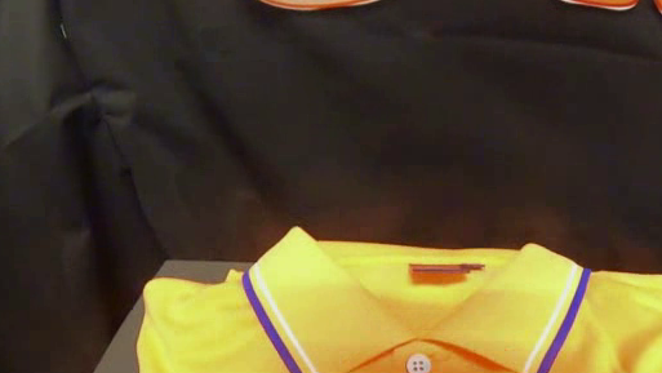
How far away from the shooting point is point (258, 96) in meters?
0.642

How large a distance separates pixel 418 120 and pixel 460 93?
7.7 centimetres

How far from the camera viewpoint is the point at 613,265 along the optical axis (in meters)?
0.637

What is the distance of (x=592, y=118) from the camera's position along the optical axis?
1.717ft

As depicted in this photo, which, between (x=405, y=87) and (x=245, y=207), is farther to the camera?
(x=245, y=207)

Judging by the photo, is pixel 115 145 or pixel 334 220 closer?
pixel 115 145

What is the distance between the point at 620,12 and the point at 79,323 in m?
0.936

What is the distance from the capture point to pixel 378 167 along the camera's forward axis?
662 mm

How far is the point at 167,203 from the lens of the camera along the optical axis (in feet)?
2.308

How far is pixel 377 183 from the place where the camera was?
67.9 cm

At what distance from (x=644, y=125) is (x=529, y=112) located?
188 millimetres

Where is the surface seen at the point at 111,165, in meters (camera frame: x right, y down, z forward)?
(-0.368, -0.064, 0.622)

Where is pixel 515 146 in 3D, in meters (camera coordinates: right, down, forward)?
(0.270, -0.080, 0.584)

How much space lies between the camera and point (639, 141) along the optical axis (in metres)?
0.516

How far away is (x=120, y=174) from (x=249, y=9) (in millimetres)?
354

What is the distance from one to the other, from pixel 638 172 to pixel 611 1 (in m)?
0.327

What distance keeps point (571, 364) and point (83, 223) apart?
0.650m

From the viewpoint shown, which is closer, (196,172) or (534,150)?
(534,150)

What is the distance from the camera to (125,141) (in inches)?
24.90

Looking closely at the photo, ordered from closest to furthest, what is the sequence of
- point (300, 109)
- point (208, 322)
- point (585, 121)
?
point (208, 322), point (585, 121), point (300, 109)

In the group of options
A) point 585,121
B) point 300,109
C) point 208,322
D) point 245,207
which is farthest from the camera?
point 245,207

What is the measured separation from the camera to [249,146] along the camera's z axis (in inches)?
27.43

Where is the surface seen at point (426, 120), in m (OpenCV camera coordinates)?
(0.134, -0.115, 0.602)
